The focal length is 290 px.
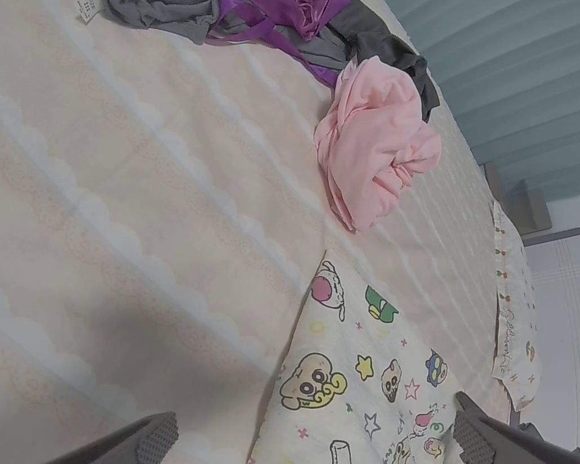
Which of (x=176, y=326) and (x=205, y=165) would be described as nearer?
(x=176, y=326)

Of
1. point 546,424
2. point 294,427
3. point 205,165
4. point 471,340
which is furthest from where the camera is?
point 546,424

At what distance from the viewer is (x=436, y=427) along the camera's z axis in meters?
0.282

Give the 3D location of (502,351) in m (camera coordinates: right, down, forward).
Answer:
(0.594, 0.319, 0.644)

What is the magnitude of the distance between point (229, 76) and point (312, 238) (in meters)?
0.176

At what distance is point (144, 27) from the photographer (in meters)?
0.213

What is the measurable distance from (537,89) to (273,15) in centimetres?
143.8

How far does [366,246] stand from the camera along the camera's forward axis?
0.334m

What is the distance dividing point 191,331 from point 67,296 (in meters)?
0.078

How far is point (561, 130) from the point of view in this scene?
108.3cm

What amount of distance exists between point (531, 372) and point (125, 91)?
1.109 m

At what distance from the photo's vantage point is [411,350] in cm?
27.3

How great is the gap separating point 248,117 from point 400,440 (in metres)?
0.345

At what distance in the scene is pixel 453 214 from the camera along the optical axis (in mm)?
642

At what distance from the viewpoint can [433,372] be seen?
0.929 ft

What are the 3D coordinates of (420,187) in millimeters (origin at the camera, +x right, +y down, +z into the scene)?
(244, -89, 522)

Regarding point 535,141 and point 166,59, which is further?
point 535,141

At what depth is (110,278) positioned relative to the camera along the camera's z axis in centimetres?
15.4

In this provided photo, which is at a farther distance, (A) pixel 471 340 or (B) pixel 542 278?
(B) pixel 542 278

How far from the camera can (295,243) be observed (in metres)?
0.261

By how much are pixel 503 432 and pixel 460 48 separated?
60.25 inches

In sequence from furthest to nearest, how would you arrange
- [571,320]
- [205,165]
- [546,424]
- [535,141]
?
1. [535,141]
2. [571,320]
3. [546,424]
4. [205,165]

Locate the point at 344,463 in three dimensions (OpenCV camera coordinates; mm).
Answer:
(36, 160, 161)
